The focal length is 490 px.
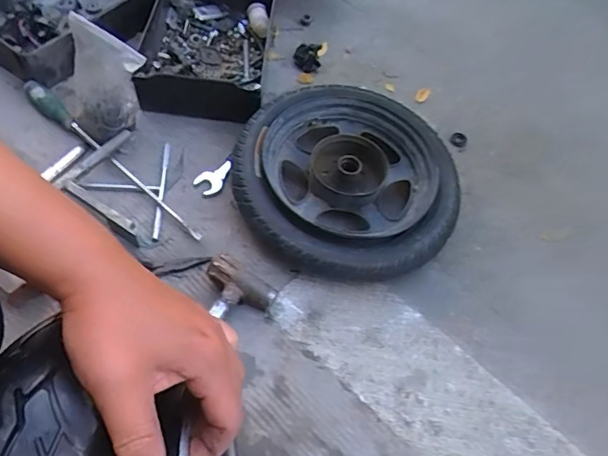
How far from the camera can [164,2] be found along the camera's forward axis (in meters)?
0.920

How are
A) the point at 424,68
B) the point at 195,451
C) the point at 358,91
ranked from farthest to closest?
1. the point at 424,68
2. the point at 358,91
3. the point at 195,451

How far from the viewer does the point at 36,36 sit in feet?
2.818

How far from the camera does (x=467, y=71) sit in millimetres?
998

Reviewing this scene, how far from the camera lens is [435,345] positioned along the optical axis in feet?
2.199

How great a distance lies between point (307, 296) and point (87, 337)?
460 mm

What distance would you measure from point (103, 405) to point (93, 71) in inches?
24.04

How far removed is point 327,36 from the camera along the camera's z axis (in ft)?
3.311

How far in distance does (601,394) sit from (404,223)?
0.343 metres

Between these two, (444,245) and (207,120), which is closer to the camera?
(444,245)

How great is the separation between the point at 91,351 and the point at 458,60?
37.95 inches

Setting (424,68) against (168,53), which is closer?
(168,53)

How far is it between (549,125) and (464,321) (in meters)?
0.466

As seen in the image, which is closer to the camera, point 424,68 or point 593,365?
point 593,365

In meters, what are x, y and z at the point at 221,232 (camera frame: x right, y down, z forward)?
(-0.120, 0.006, 0.717)

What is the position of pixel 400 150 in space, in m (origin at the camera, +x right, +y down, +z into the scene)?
(0.154, -0.124, 0.790)

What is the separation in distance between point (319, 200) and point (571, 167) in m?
0.450

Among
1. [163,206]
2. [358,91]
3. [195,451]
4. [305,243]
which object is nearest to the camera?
[195,451]

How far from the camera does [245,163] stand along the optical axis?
712mm

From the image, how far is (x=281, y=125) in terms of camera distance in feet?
2.459

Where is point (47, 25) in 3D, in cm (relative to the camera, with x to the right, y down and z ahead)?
(-45.0, -35.5, 86.2)

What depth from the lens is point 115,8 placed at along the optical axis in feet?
3.129

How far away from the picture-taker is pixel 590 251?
2.503ft
